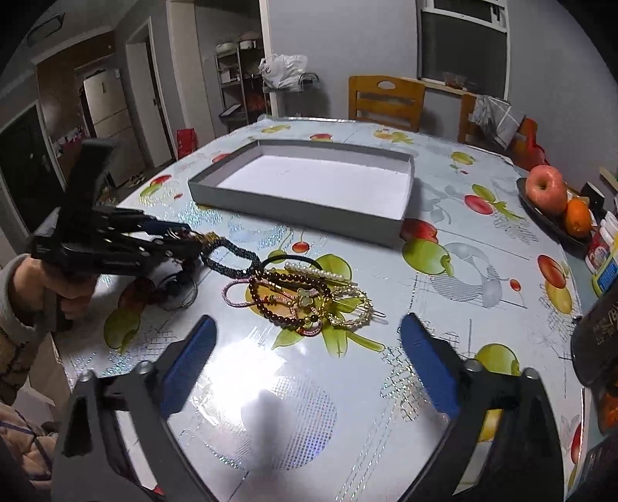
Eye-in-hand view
pixel (231,112) camera depth (inches): 85.8
depth reading for pixel (487,115) (inches): 27.4
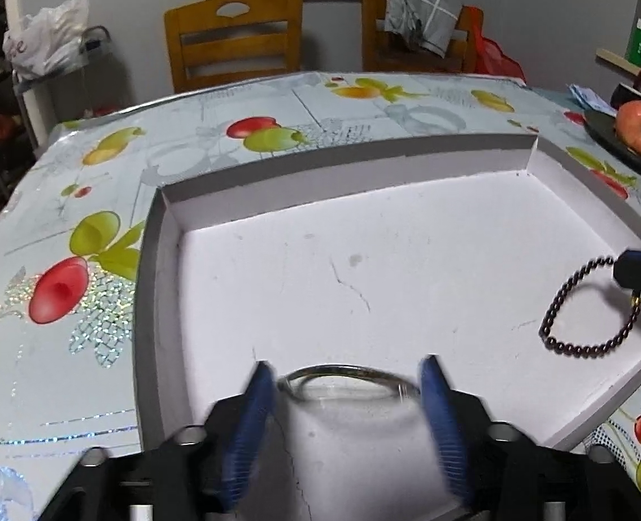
pixel (402,101) camera depth (inches): 14.9
depth reading for pixel (337,425) (inches): 4.7
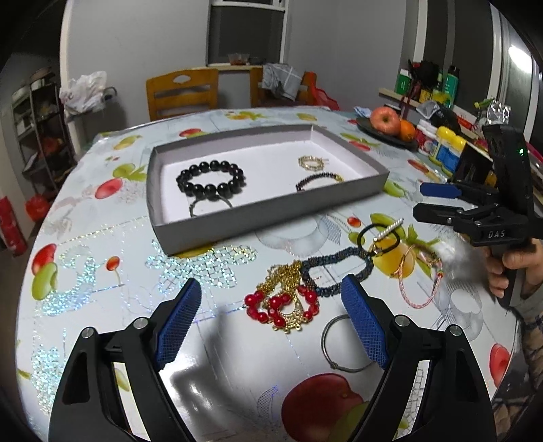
pixel (233,379) camera depth (inches): 4.1
depth reading for pixel (376,227) (inches): 8.7
